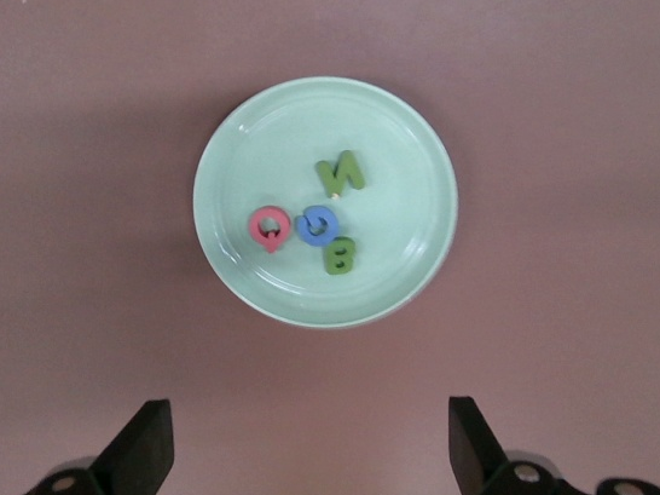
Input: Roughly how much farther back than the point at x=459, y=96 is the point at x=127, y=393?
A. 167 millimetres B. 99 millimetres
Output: B
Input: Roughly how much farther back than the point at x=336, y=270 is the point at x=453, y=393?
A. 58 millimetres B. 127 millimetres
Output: A
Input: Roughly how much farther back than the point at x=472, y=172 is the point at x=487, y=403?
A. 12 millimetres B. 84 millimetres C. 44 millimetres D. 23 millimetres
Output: B
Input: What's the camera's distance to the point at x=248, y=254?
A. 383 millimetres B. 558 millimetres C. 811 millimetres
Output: A
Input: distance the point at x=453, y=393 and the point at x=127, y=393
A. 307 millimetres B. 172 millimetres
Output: A
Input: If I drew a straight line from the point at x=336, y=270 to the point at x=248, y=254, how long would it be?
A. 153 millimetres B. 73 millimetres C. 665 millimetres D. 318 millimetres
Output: B
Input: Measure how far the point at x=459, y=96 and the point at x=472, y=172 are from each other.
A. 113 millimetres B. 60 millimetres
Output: B
